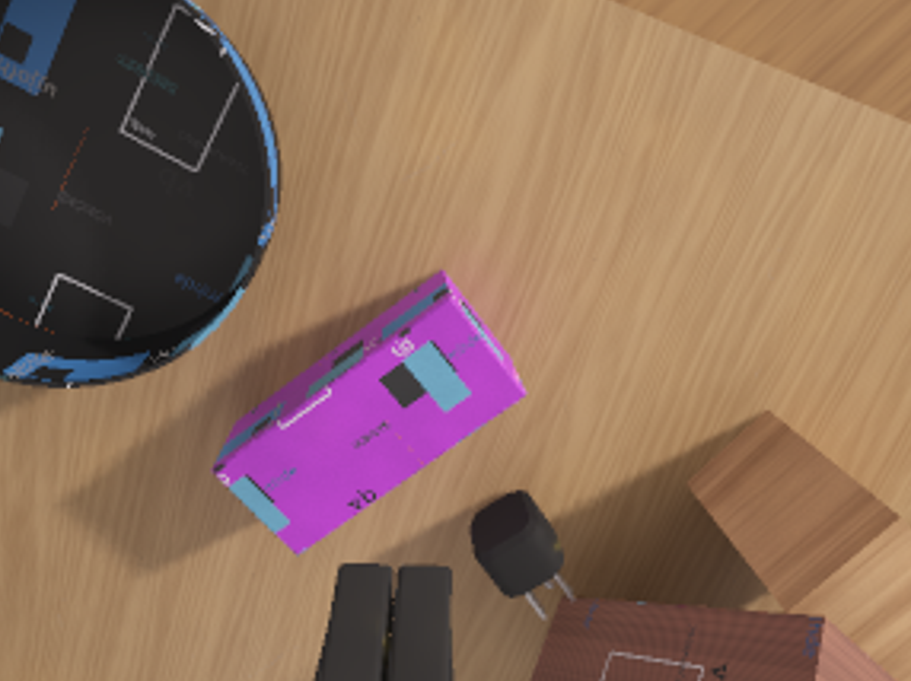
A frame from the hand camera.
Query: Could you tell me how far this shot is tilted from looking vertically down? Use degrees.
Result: about 20 degrees
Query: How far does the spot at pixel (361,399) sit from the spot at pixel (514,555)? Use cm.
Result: about 8.0 cm
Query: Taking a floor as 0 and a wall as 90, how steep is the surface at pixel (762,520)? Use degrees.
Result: about 90 degrees
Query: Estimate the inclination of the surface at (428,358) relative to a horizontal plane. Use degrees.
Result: about 0 degrees
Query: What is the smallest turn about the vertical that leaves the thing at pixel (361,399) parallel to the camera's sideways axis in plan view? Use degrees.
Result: about 36 degrees
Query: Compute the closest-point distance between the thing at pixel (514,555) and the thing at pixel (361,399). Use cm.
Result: about 4.3 cm
